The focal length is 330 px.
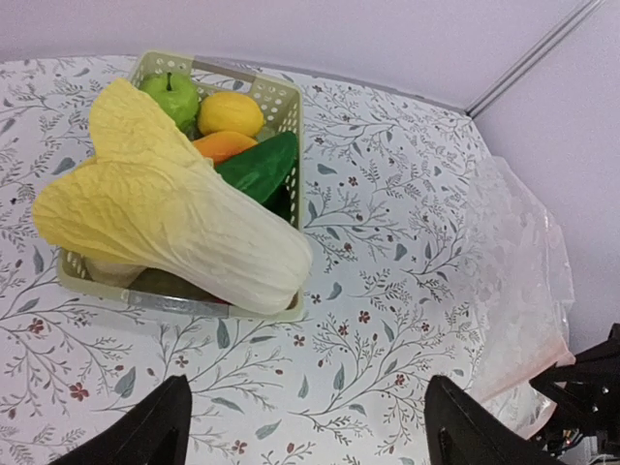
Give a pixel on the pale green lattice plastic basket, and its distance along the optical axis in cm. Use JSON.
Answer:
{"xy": [288, 108], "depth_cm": 41.4}

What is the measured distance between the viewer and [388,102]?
630 mm

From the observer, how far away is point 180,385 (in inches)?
3.45

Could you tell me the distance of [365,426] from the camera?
13.16 inches

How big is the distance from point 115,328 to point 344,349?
251 millimetres

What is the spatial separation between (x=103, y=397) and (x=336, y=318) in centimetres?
27.0

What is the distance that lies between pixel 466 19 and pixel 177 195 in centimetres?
65.1

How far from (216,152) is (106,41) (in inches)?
11.86

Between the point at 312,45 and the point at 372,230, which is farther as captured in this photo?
the point at 312,45

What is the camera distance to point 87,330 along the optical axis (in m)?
0.26

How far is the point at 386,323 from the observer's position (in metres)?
0.41

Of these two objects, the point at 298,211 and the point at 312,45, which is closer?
the point at 298,211

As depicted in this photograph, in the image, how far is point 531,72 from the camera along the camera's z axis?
0.66 m

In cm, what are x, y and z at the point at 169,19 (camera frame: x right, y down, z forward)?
(-20.7, -31.3, 39.9)

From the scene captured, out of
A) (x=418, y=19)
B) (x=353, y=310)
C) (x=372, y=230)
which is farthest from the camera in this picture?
(x=418, y=19)

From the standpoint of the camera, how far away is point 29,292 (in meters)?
0.25

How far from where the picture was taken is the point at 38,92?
324mm

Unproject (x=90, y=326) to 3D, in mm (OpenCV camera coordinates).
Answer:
(-209, 95, 263)

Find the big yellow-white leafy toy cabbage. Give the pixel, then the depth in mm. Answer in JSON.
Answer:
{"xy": [184, 228], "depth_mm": 204}
